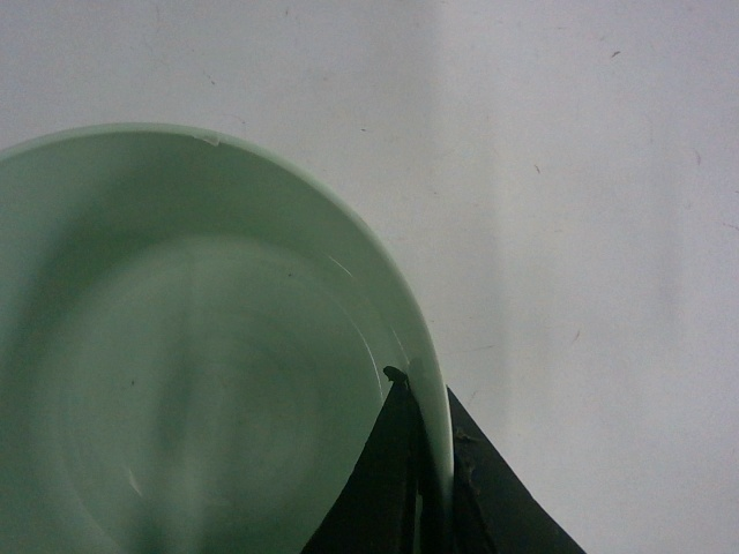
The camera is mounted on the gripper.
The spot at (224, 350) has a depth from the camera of 12 cm.
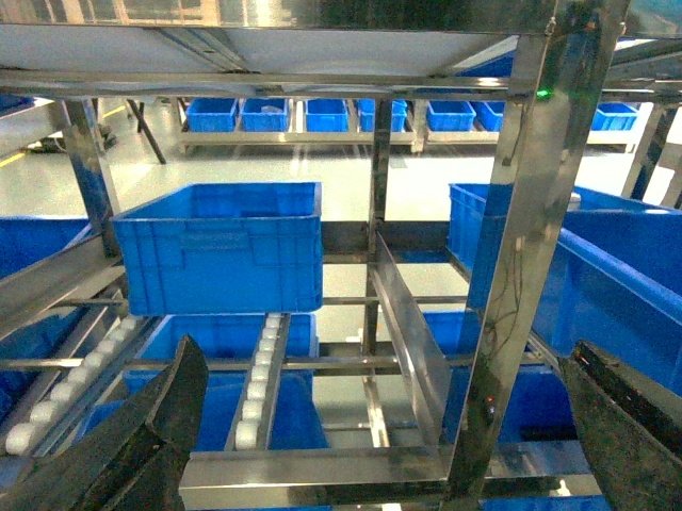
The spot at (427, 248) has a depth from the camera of 113 cm.
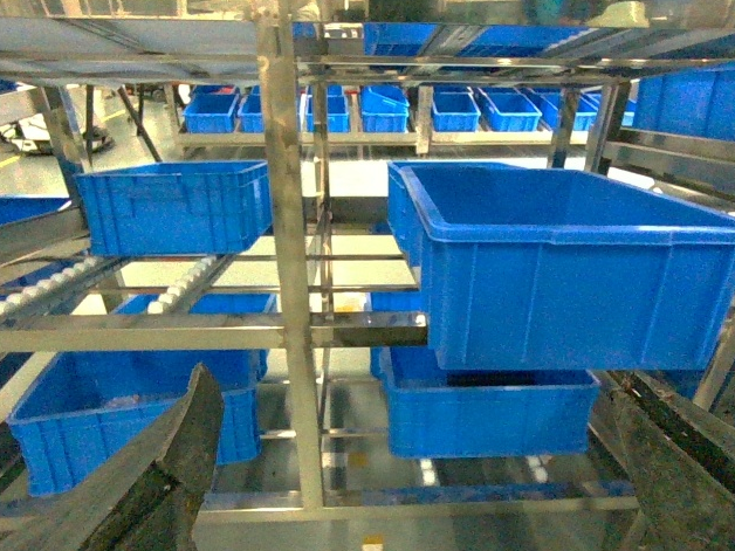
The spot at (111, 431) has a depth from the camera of 87 cm.
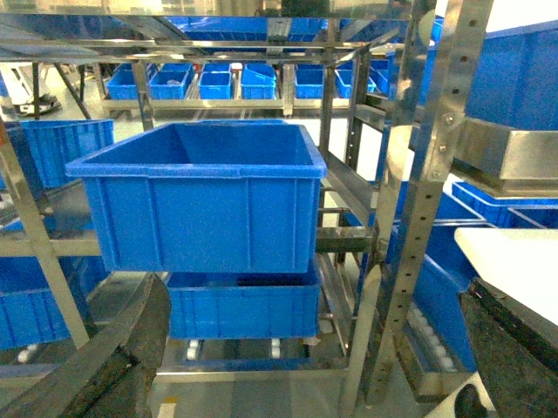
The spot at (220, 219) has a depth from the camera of 50 cm.
